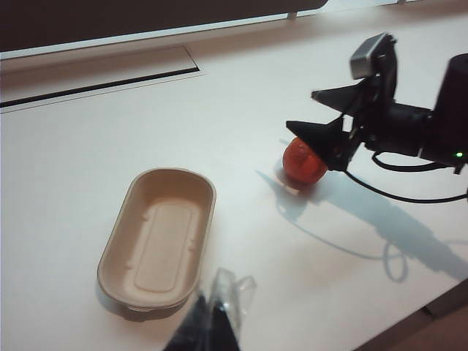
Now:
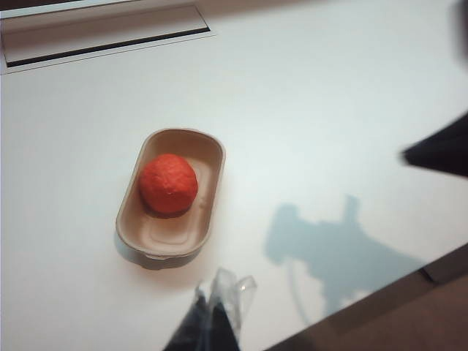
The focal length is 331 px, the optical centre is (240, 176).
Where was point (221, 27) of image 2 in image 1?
[210, 67]
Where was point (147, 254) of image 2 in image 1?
[130, 306]
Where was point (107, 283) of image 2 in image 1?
[86, 338]
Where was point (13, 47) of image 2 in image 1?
out of view
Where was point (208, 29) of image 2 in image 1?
[197, 69]
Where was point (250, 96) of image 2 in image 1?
[240, 134]
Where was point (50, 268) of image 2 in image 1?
[25, 322]
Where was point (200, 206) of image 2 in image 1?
[189, 249]
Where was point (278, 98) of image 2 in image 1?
[268, 135]
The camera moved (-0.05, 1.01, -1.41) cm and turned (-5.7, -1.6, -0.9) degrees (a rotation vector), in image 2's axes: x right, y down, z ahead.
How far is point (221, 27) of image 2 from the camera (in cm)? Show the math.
Same point in image 1: (210, 67)
Lens distortion: small
Without the rotation = (210, 67) rotated by (5.7, 1.6, 0.9) degrees = (220, 29)
Disparity in y = 29 - 27 = 2 px, too small to triangulate
Depth ~ 70.2 cm
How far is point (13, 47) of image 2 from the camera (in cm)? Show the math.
Same point in image 1: out of view, so can't triangulate
Depth ~ 60.4 cm
